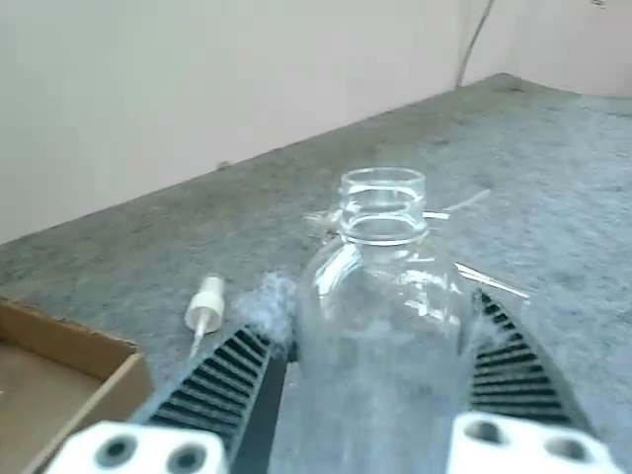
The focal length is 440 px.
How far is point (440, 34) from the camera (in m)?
0.607
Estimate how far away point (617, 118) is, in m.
0.523
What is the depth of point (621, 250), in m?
0.325
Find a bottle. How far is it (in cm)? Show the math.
Location: (382, 313)
Opposite edges: (297, 320), (463, 320)
Size in pixels = 463 - 297 = 166 px
Real size ≈ 4.1 cm
Depth = focal length * real size / size in pixels = 440 * 4.1 / 166 = 10.9 cm
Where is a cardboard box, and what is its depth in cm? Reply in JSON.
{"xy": [71, 375], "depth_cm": 27.1}
